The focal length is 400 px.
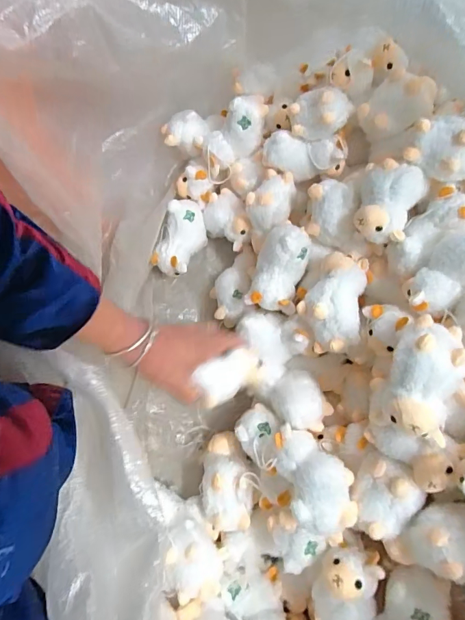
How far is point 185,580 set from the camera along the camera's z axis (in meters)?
0.524

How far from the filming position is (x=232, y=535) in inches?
21.89

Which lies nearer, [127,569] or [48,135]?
[127,569]

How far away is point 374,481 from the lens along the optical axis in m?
0.431

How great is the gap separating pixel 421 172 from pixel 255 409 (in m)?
0.370

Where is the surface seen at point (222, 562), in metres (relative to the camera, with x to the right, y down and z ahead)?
(-0.012, 0.326, 0.536)

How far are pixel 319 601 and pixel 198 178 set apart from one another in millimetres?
582

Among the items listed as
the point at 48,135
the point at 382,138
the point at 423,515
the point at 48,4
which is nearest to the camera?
the point at 48,4

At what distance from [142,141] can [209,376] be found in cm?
40.6

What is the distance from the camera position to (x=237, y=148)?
1.986ft

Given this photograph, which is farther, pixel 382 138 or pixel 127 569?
pixel 382 138

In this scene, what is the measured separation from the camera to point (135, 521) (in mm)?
379

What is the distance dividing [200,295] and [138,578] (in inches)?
16.18

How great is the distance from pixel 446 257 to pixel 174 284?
0.421m

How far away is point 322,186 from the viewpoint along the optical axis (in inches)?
20.53

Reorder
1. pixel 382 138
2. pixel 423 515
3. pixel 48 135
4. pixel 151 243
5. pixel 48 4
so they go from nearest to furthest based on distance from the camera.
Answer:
pixel 48 4 → pixel 423 515 → pixel 48 135 → pixel 382 138 → pixel 151 243

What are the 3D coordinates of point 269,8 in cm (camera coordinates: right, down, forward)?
(4.1, -33.4, 42.7)

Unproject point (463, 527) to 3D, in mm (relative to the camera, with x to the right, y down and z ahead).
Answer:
(224, 209, 389)

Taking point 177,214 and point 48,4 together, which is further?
point 177,214

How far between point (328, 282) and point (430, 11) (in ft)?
0.967

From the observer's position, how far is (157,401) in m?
0.641

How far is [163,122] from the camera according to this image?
643 mm

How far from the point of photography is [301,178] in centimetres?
58.4
